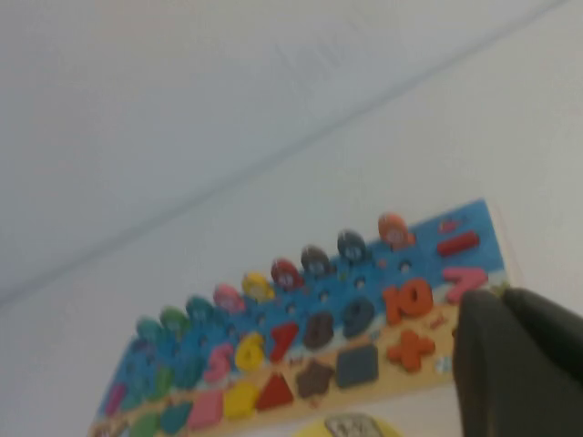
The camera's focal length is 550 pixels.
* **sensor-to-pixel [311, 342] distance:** 48.2 cm
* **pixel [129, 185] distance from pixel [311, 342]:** 55.1 cm
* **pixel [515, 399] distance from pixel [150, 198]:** 90.7 cm
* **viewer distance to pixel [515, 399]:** 7.2 cm
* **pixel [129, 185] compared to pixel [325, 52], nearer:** Pixel [325, 52]
